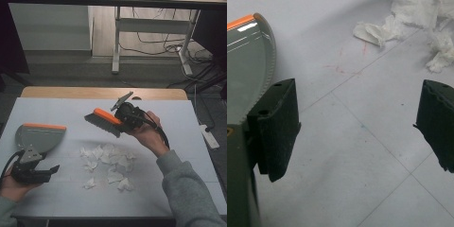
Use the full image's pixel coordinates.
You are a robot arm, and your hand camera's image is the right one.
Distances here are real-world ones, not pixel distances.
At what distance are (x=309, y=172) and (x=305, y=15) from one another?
0.565 ft

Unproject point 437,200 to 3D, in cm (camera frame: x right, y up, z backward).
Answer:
(6.6, -6.0, -13.8)

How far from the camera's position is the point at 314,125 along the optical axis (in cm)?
16.7

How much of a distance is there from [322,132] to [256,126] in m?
0.090

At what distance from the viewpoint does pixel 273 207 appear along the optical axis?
0.140 meters

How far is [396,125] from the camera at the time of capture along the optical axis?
0.540ft

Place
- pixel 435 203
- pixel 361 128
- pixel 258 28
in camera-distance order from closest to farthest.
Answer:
pixel 435 203, pixel 361 128, pixel 258 28

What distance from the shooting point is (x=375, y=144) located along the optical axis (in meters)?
0.158

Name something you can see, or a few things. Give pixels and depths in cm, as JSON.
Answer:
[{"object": "paper scraps", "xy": [444, 46], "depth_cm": 19.8}]

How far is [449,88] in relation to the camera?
0.317 ft

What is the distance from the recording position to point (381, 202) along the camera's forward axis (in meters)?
0.139

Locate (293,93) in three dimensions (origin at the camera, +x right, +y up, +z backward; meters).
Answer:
(-0.024, 0.010, -0.105)

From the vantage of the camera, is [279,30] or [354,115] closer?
[354,115]

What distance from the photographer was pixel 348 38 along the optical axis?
0.691 feet

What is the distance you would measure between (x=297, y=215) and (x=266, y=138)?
8.4 cm

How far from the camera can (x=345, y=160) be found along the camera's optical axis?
153 millimetres

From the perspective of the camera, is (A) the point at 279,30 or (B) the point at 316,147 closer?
(B) the point at 316,147

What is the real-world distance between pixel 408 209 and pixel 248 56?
0.634ft
